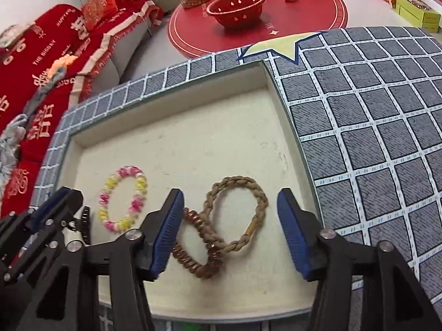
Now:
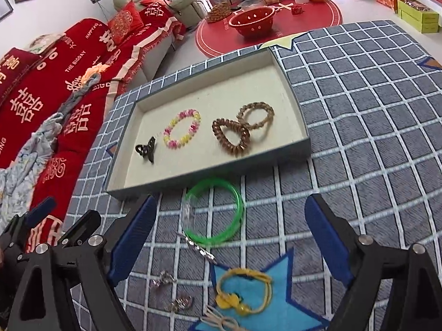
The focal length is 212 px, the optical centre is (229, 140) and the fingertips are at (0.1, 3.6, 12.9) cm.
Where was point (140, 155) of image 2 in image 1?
[70, 229]
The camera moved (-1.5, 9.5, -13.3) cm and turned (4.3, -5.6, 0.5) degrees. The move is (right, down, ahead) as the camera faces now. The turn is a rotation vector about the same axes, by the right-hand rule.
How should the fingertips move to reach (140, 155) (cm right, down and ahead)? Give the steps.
Same point in image 1: (70, 229)
Lens distortion: too large to triangulate
Depth ≈ 31.8 cm
Right of the camera ≈ -14.3 cm
Down from the camera ≈ 2.3 cm
From the fingertips = (right, down, depth) − fingertips = (-14.3, 2.3, 31.8) − (0.1, 3.6, 12.9) = (-14.4, -1.3, 18.9) cm
Would the fingertips close on that exact spot? no
